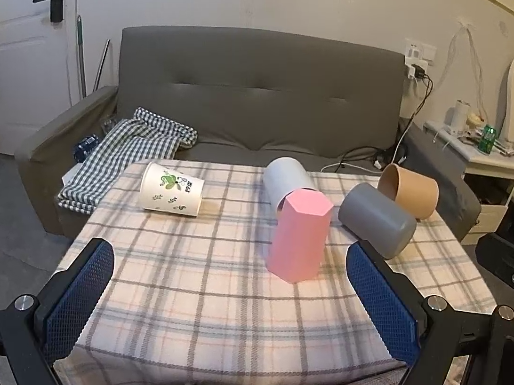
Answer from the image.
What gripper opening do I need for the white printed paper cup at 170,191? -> 2.3 inches
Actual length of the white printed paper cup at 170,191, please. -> 3.3 inches
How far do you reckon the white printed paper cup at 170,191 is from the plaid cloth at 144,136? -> 25.9 inches
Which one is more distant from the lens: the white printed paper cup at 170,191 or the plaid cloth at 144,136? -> the plaid cloth
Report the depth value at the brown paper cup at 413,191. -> 15.2 inches
